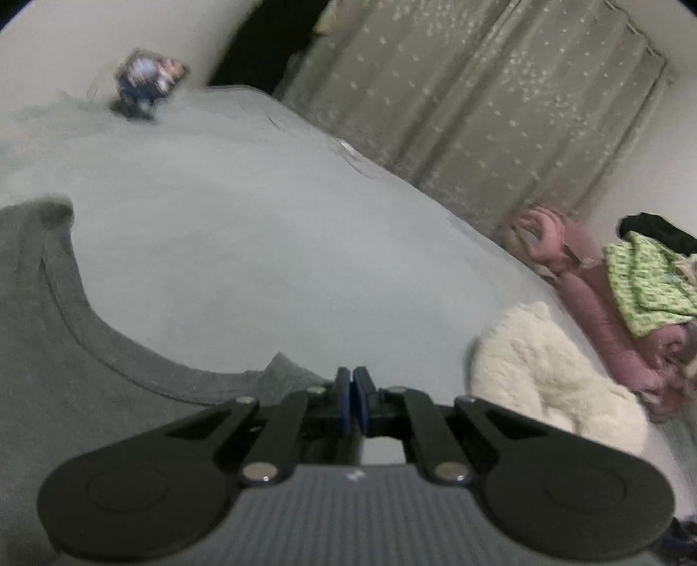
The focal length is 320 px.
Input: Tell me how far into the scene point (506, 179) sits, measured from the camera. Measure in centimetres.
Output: 189 cm
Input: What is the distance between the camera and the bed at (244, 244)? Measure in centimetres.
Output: 30 cm
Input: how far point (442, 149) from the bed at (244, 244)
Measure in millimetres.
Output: 1913 mm
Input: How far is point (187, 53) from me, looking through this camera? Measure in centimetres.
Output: 118 cm
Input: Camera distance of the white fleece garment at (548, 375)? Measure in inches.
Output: 12 in
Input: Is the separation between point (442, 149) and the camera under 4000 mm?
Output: yes
